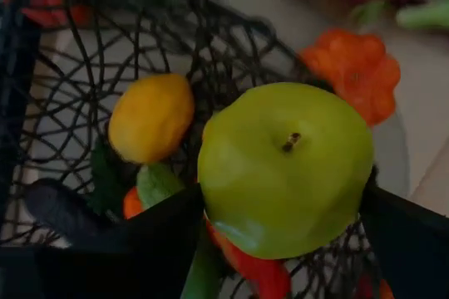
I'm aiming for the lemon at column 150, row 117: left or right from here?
Left
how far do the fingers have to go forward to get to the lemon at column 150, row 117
100 millimeters
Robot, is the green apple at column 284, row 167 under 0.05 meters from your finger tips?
Yes
